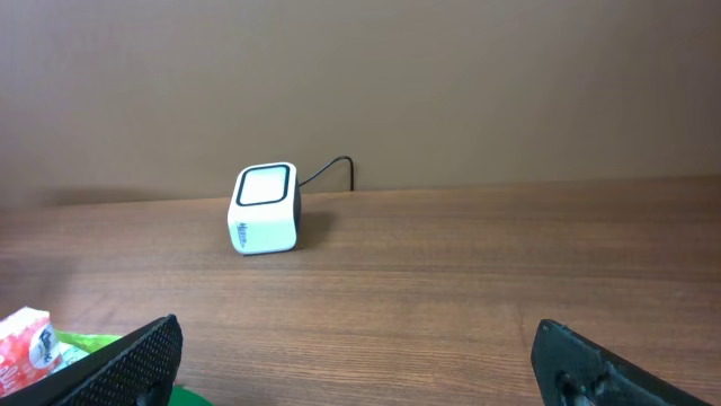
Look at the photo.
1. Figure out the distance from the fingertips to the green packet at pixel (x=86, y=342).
About 35.8 centimeters.
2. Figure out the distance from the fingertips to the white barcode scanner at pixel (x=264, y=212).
About 40.4 centimeters.
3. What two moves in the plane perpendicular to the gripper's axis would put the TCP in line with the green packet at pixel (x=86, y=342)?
Left by 25.1 centimeters, down by 18.5 centimeters.
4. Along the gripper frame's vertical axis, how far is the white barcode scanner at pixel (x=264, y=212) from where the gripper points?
Down by 14.0 centimeters.
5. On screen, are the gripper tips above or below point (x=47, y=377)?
Above.
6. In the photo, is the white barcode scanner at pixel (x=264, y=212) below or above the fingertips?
Above.
